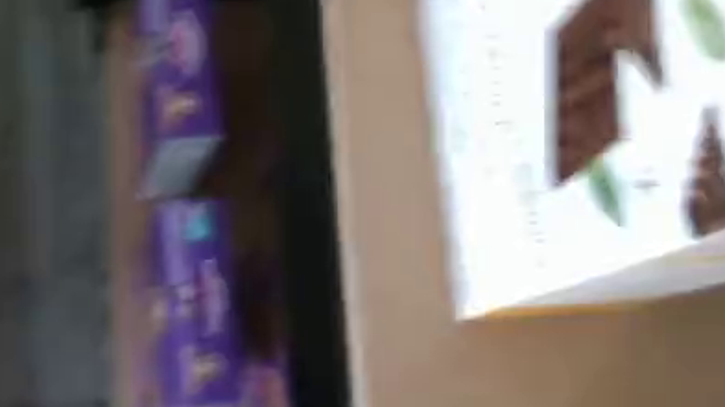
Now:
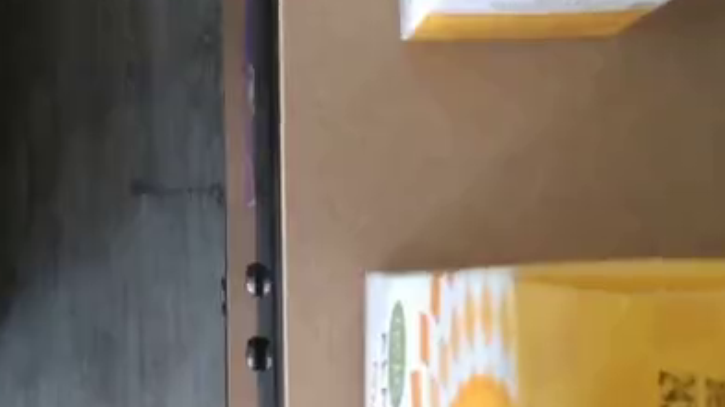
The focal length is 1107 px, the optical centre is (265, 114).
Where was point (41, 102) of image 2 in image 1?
out of view
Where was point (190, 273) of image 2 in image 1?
out of view
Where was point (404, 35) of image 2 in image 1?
[460, 316]
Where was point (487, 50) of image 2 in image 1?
[531, 329]
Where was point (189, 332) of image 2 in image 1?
out of view
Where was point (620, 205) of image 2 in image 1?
out of view
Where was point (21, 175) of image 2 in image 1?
out of view
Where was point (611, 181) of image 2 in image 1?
out of view
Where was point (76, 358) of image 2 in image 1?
out of view
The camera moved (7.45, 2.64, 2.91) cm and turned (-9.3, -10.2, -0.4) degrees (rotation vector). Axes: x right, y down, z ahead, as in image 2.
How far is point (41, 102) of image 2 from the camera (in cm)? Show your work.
Same point in image 1: out of view, so can't triangulate
Estimated depth ≈ 99.2 cm
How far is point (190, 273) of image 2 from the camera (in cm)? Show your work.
Same point in image 1: out of view, so can't triangulate
Estimated depth ≈ 97.5 cm
